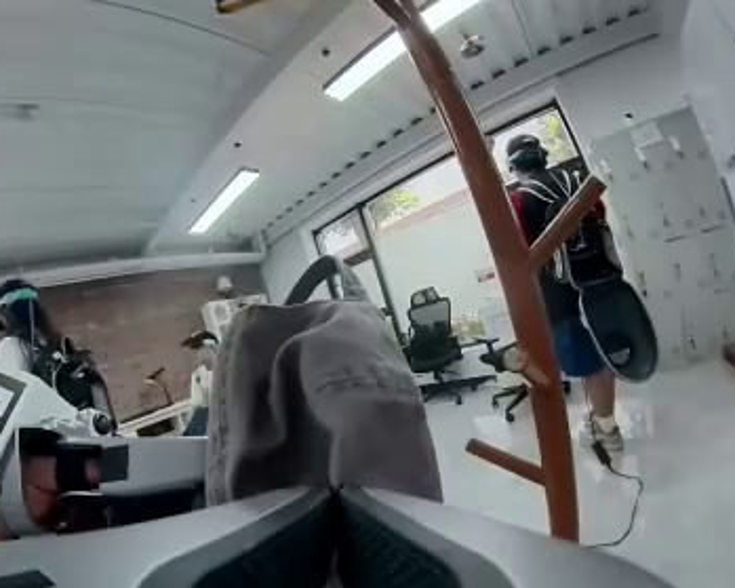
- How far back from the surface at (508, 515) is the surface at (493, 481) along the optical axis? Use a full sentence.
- Depth-wise, the surface at (493, 481) exceeds the surface at (508, 515) by 0.32 m.
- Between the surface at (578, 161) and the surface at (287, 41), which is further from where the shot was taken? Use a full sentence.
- Given the surface at (287, 41) and the surface at (578, 161), the farther one from the lens is the surface at (578, 161).
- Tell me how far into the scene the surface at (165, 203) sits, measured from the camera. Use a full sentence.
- The range from the camera to the surface at (165, 203) is 3.17 m.
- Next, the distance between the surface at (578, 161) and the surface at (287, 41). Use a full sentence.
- The surface at (578, 161) and the surface at (287, 41) sit about 2.85 m from each other.
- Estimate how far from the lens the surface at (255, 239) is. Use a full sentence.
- The surface at (255, 239) is at a depth of 5.04 m.
